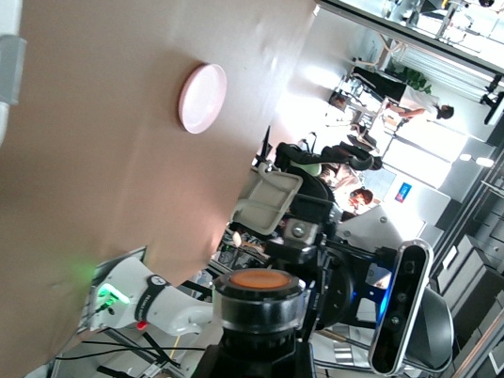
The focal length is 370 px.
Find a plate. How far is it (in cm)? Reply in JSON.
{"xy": [204, 90], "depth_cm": 96.5}
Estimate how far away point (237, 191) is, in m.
1.612
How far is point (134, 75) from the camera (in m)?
0.723
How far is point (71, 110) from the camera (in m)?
0.628
